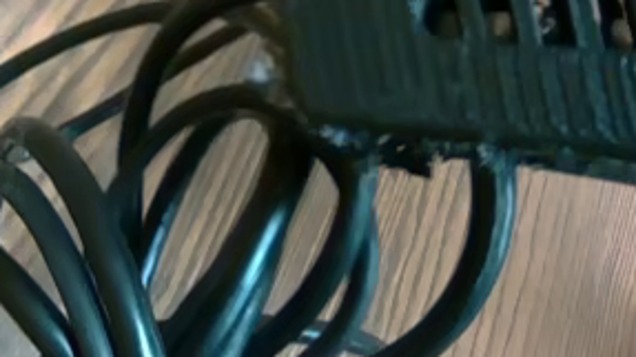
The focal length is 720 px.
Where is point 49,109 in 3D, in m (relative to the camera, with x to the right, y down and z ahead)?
(-0.072, -0.019, 0.187)

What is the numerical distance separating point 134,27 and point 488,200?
0.474ft

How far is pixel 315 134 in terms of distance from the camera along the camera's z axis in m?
0.09

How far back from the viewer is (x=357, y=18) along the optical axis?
0.272 ft

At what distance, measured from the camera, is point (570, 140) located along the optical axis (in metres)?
0.08

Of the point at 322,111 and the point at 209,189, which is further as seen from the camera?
the point at 209,189

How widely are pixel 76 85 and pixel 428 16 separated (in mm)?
136

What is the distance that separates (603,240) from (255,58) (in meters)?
0.21

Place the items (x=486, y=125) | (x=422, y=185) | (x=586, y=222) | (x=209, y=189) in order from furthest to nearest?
(x=586, y=222) → (x=422, y=185) → (x=209, y=189) → (x=486, y=125)

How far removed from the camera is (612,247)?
37.6 cm

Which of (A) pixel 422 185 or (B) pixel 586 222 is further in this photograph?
(B) pixel 586 222

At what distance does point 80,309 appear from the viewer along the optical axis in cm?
7.9

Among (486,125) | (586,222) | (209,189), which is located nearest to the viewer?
(486,125)

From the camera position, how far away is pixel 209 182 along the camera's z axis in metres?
0.22

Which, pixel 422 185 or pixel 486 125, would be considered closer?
pixel 486 125

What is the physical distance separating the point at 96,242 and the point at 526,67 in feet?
0.16

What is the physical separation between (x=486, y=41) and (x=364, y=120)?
1.4 cm

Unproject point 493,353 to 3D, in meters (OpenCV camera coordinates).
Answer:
(0.067, 0.069, 0.299)

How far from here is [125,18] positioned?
0.21 meters

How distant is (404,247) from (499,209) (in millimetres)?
179

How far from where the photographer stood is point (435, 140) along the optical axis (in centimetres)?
8.1

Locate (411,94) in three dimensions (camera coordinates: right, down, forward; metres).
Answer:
(0.009, -0.009, 0.080)

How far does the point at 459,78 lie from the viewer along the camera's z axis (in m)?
0.08
